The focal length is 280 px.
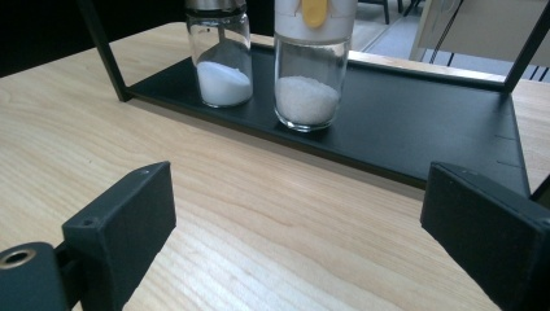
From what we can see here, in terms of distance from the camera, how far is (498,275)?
0.068 m

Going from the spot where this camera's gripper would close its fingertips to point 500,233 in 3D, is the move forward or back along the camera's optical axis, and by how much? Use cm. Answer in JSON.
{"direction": "back", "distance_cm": 4.5}

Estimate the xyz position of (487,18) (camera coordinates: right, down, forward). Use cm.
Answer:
(87.4, -56.3, 114.4)

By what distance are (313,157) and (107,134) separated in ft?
0.671

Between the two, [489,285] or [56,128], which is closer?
[489,285]

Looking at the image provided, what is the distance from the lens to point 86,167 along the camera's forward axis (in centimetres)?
24.0

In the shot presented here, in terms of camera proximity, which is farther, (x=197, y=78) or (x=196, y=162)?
(x=197, y=78)

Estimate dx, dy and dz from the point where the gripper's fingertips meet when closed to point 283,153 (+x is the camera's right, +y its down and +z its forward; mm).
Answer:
(0, -10, 136)

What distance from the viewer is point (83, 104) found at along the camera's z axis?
0.327m

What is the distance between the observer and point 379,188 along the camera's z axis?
0.214 m

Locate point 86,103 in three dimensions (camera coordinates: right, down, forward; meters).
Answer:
(-0.222, -0.063, 0.330)

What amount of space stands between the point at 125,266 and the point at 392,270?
14.8 centimetres

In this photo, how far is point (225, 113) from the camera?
0.280m

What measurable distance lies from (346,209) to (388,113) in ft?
0.416

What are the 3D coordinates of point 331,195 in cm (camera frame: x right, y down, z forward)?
(4.3, 2.9, 20.9)

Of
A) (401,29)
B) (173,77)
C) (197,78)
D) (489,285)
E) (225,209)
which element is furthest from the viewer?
(401,29)

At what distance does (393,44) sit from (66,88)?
249.1 cm

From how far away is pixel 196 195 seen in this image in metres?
0.213

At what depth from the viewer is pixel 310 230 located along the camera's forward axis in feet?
0.611

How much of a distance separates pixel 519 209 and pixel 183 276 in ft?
0.519

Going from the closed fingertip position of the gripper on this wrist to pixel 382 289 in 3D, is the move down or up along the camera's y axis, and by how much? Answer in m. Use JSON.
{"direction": "down", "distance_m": 0.066}

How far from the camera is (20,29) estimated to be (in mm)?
538

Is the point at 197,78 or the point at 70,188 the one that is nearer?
the point at 70,188

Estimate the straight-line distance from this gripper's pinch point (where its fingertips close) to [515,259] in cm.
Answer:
6.9

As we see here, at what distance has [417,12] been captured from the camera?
10.254 feet

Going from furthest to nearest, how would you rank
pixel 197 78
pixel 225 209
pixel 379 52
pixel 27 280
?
pixel 379 52 > pixel 197 78 > pixel 225 209 > pixel 27 280

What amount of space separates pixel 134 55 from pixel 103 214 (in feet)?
1.518
